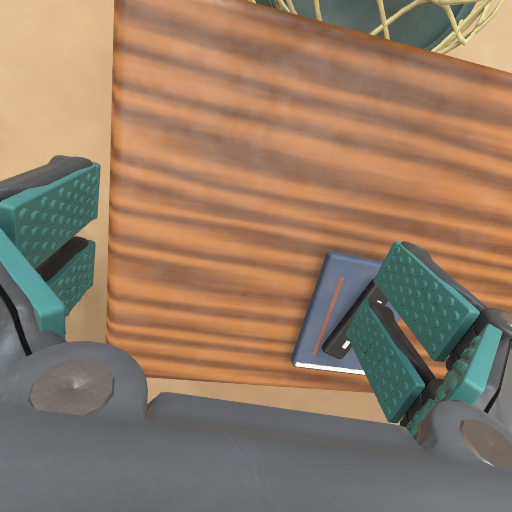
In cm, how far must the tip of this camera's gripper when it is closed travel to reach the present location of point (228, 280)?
47.7

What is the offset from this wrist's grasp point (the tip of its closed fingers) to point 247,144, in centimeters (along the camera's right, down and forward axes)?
(-0.8, -18.2, 38.5)

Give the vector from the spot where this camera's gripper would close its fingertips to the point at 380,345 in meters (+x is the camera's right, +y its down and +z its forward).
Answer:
(0.053, 0.032, -0.006)

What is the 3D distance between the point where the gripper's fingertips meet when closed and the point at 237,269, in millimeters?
467

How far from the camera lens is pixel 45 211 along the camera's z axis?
8.0cm

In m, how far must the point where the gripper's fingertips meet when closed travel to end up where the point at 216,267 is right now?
0.47

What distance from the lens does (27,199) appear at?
0.237 feet

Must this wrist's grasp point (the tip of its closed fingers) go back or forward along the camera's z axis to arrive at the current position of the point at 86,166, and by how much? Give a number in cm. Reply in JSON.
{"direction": "back", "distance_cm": 2.8}

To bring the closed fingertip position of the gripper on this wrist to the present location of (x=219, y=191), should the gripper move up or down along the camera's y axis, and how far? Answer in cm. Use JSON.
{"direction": "up", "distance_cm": 11.1}

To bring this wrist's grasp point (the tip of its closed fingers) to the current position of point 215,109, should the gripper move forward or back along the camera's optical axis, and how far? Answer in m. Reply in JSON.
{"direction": "forward", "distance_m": 0.361}

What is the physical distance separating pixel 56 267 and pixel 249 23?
1.605 feet

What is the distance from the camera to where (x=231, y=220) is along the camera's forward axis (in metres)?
0.56

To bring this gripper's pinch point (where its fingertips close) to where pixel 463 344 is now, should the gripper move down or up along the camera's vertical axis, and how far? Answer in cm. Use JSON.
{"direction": "down", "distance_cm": 2.3}

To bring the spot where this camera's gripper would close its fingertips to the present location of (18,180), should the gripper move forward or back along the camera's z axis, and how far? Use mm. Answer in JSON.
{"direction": "back", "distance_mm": 51}

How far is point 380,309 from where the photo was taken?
13.4 centimetres

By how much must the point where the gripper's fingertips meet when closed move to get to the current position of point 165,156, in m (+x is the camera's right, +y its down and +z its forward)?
(-0.139, -0.161, 0.379)

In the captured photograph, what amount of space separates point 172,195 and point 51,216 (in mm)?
465

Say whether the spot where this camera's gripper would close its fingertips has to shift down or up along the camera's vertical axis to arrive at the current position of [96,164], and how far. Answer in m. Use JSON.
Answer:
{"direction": "up", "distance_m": 0.033}

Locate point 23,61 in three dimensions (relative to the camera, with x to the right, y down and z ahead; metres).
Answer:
(-0.585, -0.489, 0.800)

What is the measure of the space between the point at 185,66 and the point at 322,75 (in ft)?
0.68
